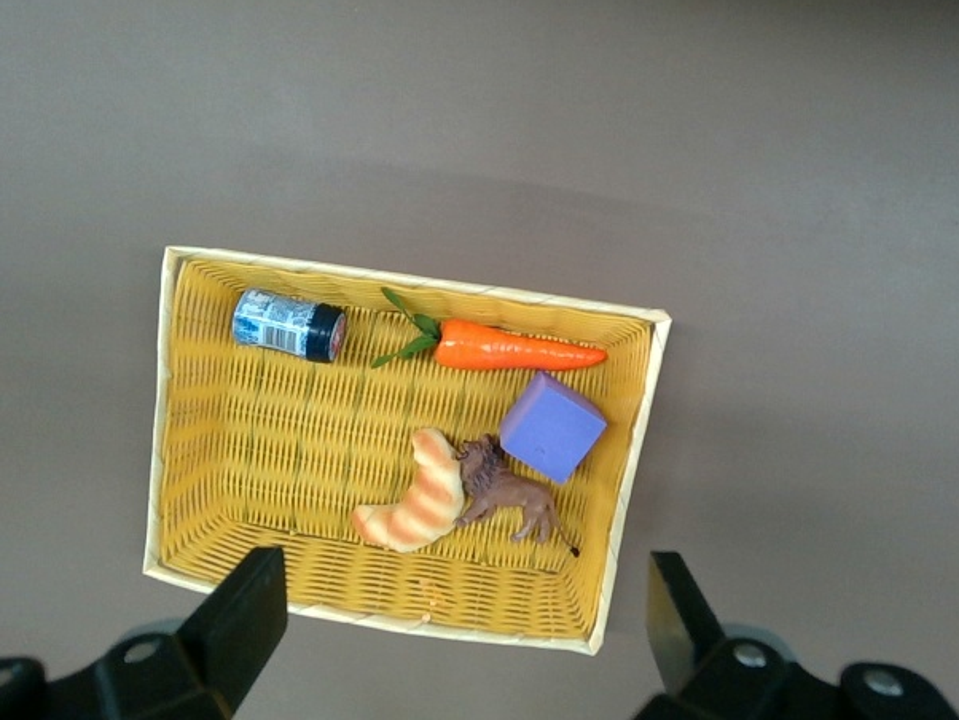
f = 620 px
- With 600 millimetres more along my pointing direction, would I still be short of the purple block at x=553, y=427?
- No
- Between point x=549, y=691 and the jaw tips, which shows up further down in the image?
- Point x=549, y=691
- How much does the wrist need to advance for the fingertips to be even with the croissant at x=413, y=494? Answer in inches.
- 14.0 inches
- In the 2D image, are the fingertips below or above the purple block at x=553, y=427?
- Below
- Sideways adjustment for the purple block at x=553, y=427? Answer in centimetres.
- 4.5 centimetres to the right
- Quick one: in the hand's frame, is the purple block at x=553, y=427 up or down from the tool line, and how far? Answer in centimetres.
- 4.5 centimetres down
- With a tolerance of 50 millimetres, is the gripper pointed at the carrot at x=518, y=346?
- Yes
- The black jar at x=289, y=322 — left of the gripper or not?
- Yes
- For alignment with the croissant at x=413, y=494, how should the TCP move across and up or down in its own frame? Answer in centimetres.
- 7.2 centimetres to the left / 11.4 centimetres down
